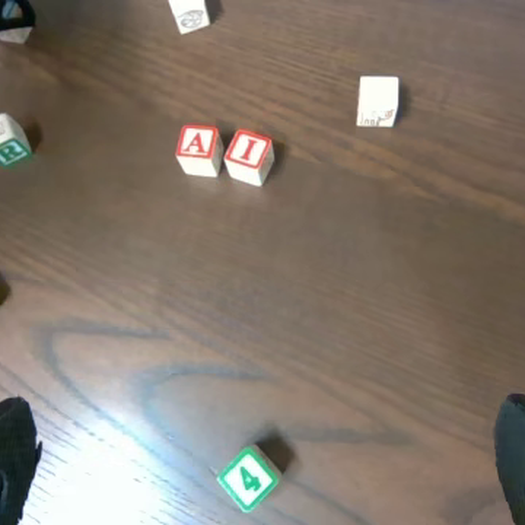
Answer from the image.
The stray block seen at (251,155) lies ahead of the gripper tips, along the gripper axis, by 302 mm.
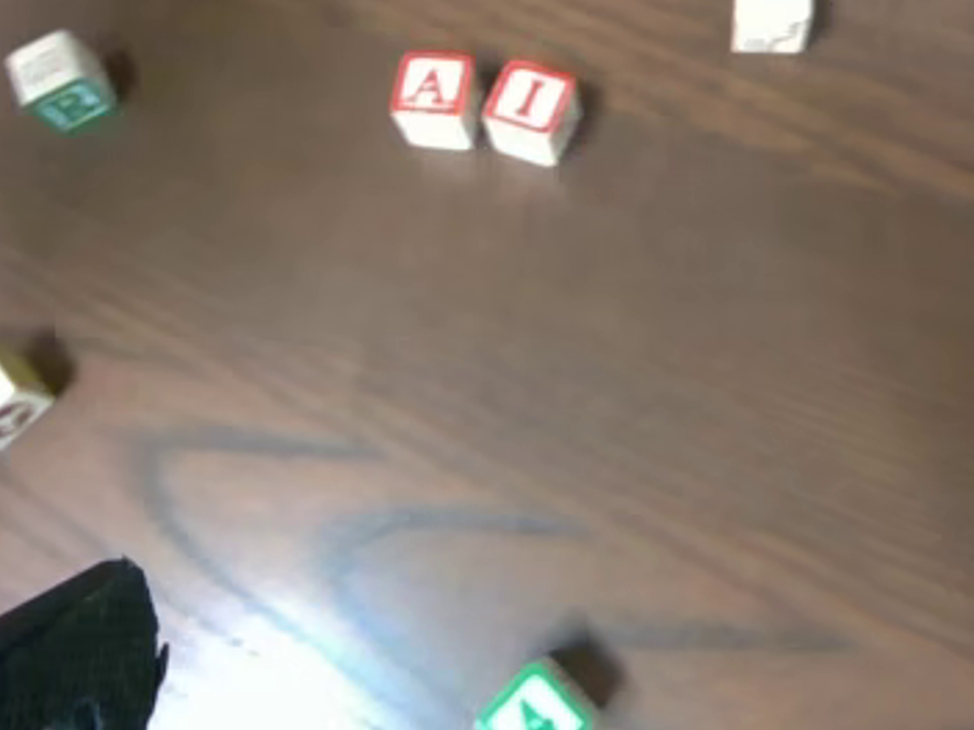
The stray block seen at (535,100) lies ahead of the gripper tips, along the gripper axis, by 304 mm.
